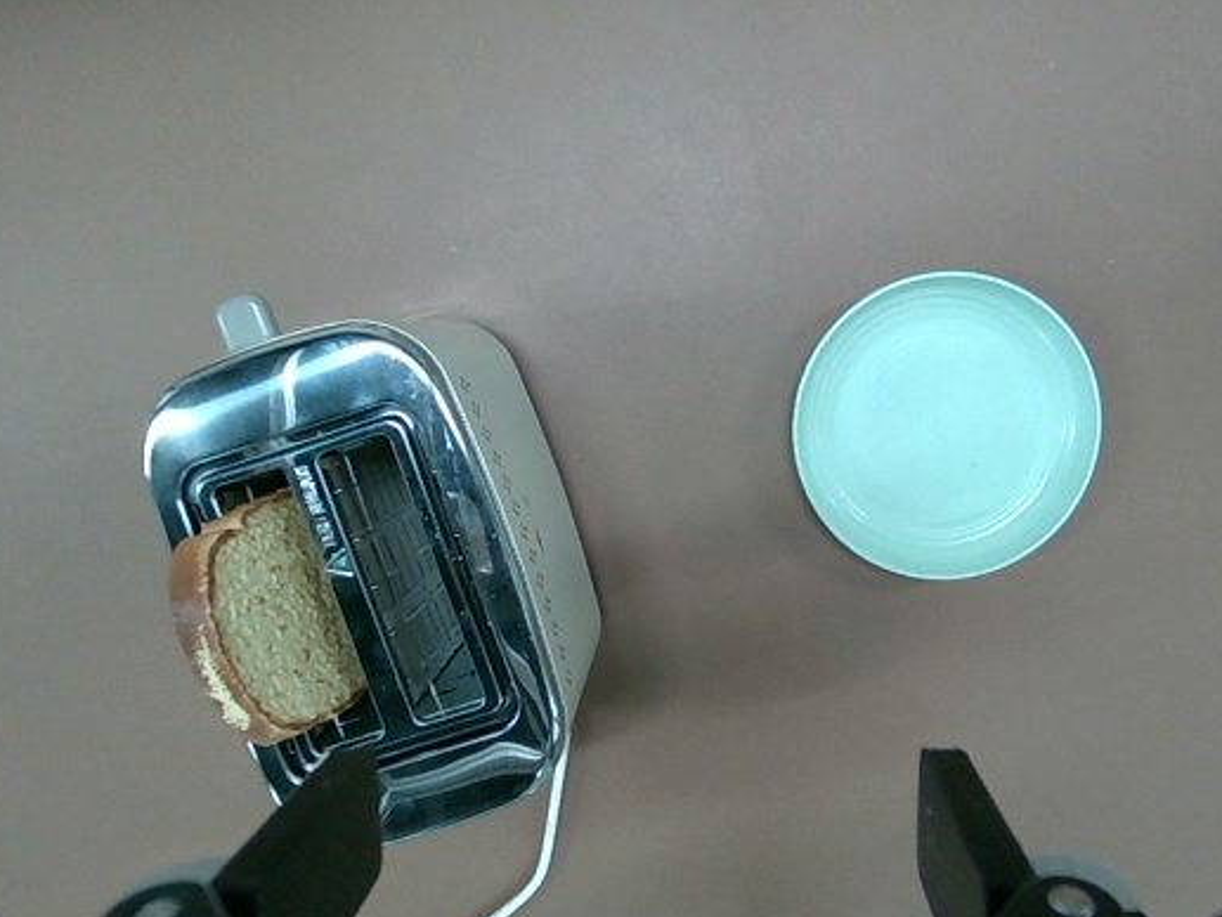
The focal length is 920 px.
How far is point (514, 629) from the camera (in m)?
0.43
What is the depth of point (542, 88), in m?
0.58
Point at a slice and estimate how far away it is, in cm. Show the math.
Pixel: (263, 634)
Edge pixels: (221, 518), (299, 731)
Apparent span = √((299 − 221)² + (731 − 518)²) = 227 px
Physical span ≈ 10.1 cm
Distance from the camera = focal length × physical span / apparent span = 920 × 10.1 / 227 = 40.9 cm
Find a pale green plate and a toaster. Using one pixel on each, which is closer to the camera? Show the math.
Pale green plate: pixel (946, 424), depth ≈ 60.1 cm
Toaster: pixel (405, 440), depth ≈ 42.2 cm
Comparison: 42.2 < 60.1
Closer: toaster
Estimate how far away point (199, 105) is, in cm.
57.8
